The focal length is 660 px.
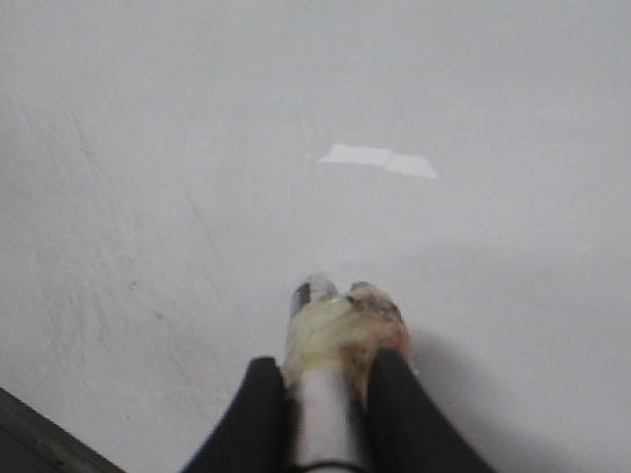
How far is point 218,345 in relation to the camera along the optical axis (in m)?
0.253

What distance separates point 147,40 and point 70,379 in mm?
168

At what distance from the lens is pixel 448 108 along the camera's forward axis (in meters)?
0.181

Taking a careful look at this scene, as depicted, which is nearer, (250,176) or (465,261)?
(465,261)

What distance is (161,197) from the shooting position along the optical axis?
0.265m

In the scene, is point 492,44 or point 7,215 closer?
point 492,44

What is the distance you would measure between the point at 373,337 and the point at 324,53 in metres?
0.112

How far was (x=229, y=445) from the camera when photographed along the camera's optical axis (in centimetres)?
8.6

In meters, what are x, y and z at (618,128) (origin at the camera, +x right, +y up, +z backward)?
(0.070, 0.025, -0.155)

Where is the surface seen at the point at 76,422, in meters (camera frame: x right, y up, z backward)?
(-0.115, -0.089, -0.326)

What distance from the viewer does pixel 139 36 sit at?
0.262 metres

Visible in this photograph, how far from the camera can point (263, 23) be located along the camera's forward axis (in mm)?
220

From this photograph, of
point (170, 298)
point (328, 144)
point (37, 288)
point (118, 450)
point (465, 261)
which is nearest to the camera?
point (465, 261)

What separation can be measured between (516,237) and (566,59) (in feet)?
0.149

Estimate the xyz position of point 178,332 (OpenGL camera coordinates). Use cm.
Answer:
(-5.4, -3.8, -26.7)

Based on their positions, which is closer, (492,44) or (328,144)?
(492,44)

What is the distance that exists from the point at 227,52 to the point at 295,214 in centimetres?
6.3

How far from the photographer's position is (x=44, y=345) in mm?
338

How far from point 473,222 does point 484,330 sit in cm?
3.0

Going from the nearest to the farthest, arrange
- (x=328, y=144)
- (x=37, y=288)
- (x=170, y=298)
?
(x=328, y=144) < (x=170, y=298) < (x=37, y=288)

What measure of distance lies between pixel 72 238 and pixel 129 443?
9.6 centimetres

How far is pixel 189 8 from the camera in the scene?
0.794ft

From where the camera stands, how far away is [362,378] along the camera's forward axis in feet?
0.357
